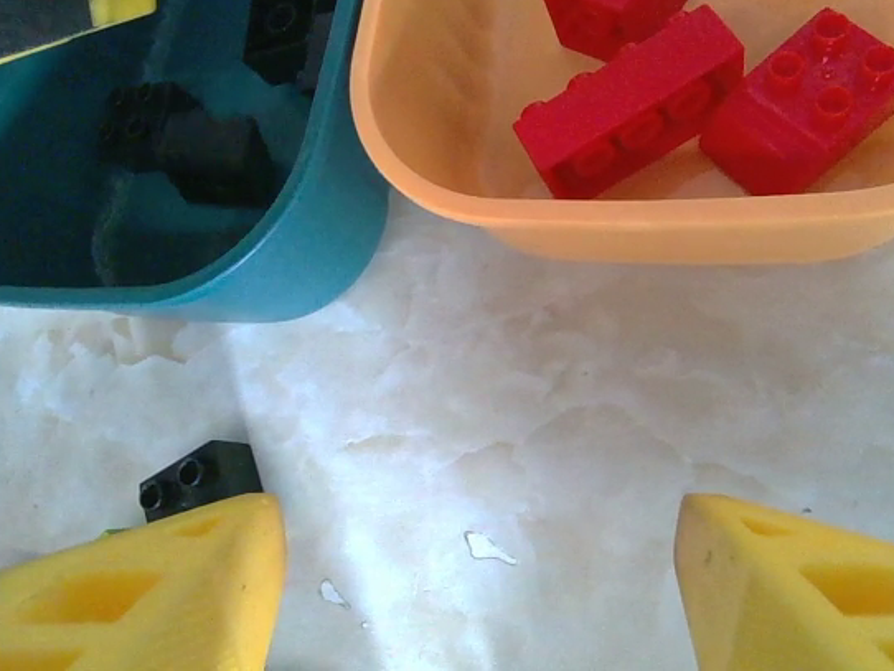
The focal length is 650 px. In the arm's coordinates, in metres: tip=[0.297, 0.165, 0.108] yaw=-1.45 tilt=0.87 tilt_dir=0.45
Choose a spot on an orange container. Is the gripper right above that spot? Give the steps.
Orange container: at (444, 96)
Spot straight below the gripper: (605, 524)
Offset right in the picture: about -0.037 m
Offset up in the picture: about 0.130 m
Picture right, in the arm's axes = (cos(yaw), sin(yaw)) = (cos(-1.45), sin(-1.45)) = (0.121, -0.993)
Picture up, in the arm's axes = (-sin(yaw), cos(yaw)) = (0.993, 0.121)
Move = offset right * picture right + offset up * picture up = -0.037 * (0.121, -0.993) + 0.130 * (0.993, 0.121) = (0.125, 0.052) m
Goal = tip + move = (0.297, 0.165) + (0.125, 0.052) = (0.422, 0.217) m
Distance to move = sqrt(0.125^2 + 0.052^2) = 0.135 m
Lined up (within 0.02 m)? 0.135 >= 0.02, so no
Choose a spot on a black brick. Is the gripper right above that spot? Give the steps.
Black brick: at (198, 477)
Spot straight below the gripper: (605, 524)
Offset right in the picture: about -0.120 m
Offset up in the picture: about 0.015 m
Picture right, in the arm's axes = (cos(yaw), sin(yaw)) = (cos(-1.45), sin(-1.45)) = (0.121, -0.993)
Picture up, in the arm's axes = (-sin(yaw), cos(yaw)) = (0.993, 0.121)
Move = offset right * picture right + offset up * picture up = -0.120 * (0.121, -0.993) + 0.015 * (0.993, 0.121) = (0.000, 0.121) m
Goal = tip + move = (0.297, 0.165) + (0.000, 0.121) = (0.297, 0.286) m
Distance to move = sqrt(0.000^2 + 0.121^2) = 0.121 m
Lined up (within 0.02 m)? 0.121 >= 0.02, so no
